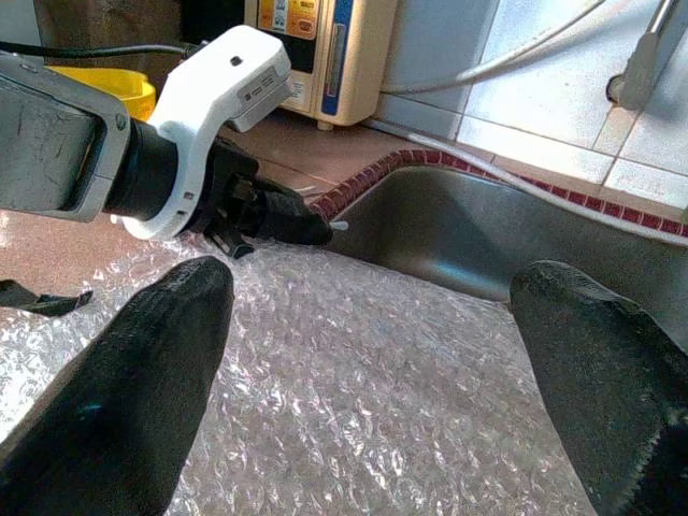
camera proximity the spot at x=192, y=261 vs the spot at x=177, y=407 - the spot at x=177, y=407
farther one between the spot at x=246, y=120 and the spot at x=300, y=105 - the spot at x=300, y=105
measured depth of the spot at x=174, y=367 - 7 cm
the spot at x=345, y=148 range from camera - 46 cm
the spot at x=300, y=105 / the spot at x=345, y=148 distance - 7 cm
the spot at x=670, y=286 depth (from camera) - 44 cm
